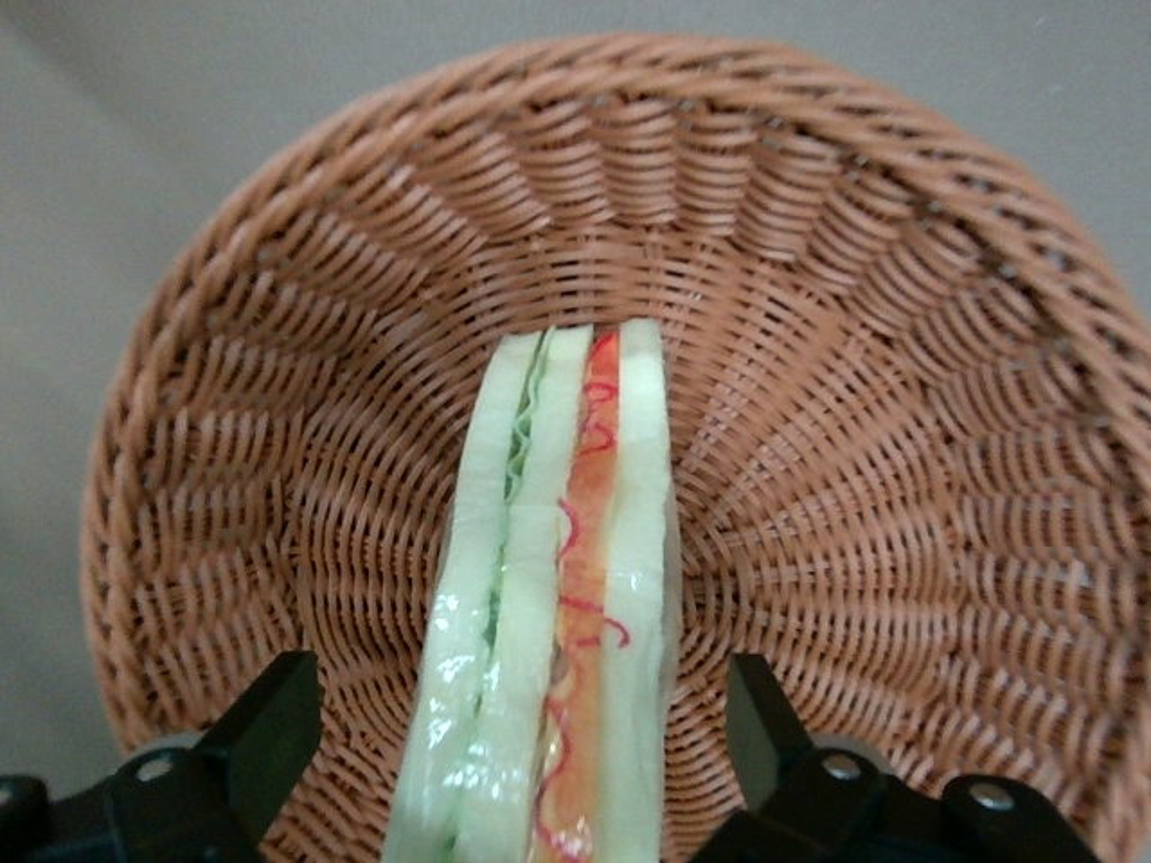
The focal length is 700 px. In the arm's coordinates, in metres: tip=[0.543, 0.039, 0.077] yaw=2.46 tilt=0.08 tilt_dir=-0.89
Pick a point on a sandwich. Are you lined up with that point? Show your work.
Sandwich: pixel (558, 594)
Spot straight below the gripper: (528, 664)
Gap right in the picture ≈ 0.010 m
Gap up in the picture ≈ 0.023 m
Picture right, in the arm's axes = (cos(yaw), sin(yaw)) = (cos(2.46), sin(2.46)) = (-0.777, 0.630)
Picture up, in the arm's axes = (-sin(yaw), cos(yaw)) = (-0.630, -0.777)
Move = gap right × picture right + gap up × picture up = 0.010 × (-0.777, 0.630) + 0.023 × (-0.630, -0.777) = (-0.022, -0.012) m
Goal = tip + move = (0.543, 0.039) + (-0.022, -0.012) = (0.521, 0.027) m
Length of the move = √((-0.022)² + (-0.012)²) = 0.025 m
Lined up (within 0.02 m)? 0.025 ≥ 0.02, so no
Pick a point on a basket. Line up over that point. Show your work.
Basket: pixel (864, 414)
Spot straight below the gripper: (528, 664)
Gap right in the picture ≈ 0.093 m
Gap up in the picture ≈ 0.052 m
Picture right, in the arm's axes = (cos(yaw), sin(yaw)) = (cos(2.46), sin(2.46)) = (-0.777, 0.630)
Picture up, in the arm's axes = (-sin(yaw), cos(yaw)) = (-0.630, -0.777)
Move = gap right × picture right + gap up × picture up = 0.093 × (-0.777, 0.630) + 0.052 × (-0.630, -0.777) = (-0.105, 0.018) m
Goal = tip + move = (0.543, 0.039) + (-0.105, 0.018) = (0.438, 0.057) m
Length of the move = √((-0.105)² + 0.018²) = 0.107 m
Lined up before moving (within 0.02 m)? 0.107 ≥ 0.02, so no
